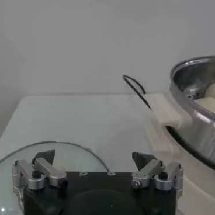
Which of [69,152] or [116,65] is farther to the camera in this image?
[116,65]

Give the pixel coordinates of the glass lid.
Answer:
(6, 172)

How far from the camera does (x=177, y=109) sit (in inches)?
11.93

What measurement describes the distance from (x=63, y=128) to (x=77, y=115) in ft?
0.245

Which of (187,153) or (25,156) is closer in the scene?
(187,153)

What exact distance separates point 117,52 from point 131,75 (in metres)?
0.101

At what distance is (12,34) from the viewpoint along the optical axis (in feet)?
1.839

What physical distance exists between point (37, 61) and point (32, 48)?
0.141ft

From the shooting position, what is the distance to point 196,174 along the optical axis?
311 mm

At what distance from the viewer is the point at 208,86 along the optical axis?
424 mm

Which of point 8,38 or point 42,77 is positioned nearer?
point 8,38

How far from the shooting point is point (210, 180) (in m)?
0.296

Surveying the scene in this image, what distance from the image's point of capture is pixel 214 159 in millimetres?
277

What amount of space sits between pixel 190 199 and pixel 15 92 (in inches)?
23.98

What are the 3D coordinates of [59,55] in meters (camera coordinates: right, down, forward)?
(-0.159, -0.172, 0.618)

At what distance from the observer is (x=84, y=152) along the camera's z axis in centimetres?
47.6

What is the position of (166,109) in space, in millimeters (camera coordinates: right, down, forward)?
(89, 3, 306)

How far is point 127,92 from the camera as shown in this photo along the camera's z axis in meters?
0.730
